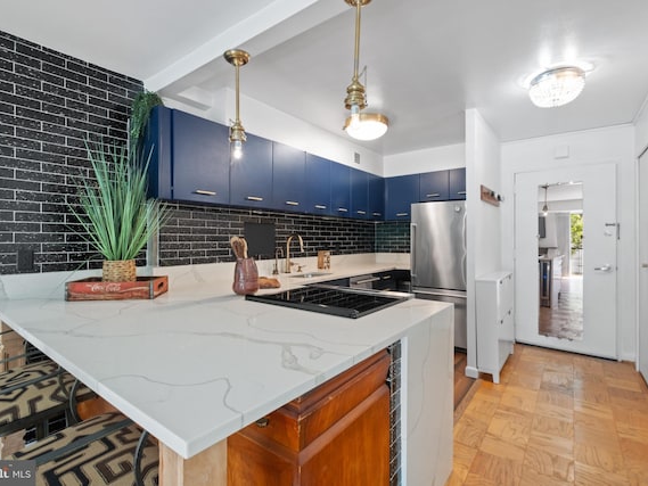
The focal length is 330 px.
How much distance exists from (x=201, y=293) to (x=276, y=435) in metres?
1.36

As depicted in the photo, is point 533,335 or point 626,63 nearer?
point 626,63

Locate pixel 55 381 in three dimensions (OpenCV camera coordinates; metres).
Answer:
(-1.05, 0.54, 1.29)

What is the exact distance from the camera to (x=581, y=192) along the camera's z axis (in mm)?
3526

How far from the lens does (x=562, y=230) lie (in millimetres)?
3618

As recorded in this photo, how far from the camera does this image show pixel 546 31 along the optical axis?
185 centimetres

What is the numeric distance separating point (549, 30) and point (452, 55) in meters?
0.50

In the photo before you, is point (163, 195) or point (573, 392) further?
point (573, 392)

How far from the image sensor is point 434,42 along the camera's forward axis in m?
1.96

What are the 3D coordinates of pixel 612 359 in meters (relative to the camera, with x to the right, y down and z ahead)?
(2.88, 1.16, 3.36)

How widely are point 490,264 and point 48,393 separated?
141 inches

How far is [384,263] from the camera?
15.2ft

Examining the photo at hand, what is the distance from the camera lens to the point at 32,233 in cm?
187

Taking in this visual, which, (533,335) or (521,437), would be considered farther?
(533,335)

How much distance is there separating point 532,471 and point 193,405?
1990mm

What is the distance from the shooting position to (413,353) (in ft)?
4.06

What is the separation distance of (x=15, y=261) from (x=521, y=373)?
3834mm

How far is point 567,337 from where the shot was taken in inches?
142

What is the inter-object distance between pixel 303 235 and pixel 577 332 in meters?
3.09

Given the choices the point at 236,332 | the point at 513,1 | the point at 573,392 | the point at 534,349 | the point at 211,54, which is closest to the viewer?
the point at 236,332

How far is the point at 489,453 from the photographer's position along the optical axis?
1.92 m

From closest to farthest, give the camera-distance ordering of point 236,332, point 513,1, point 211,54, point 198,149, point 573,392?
1. point 236,332
2. point 513,1
3. point 211,54
4. point 198,149
5. point 573,392

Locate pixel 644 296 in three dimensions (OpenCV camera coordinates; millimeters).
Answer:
(2782, 465, 2927)
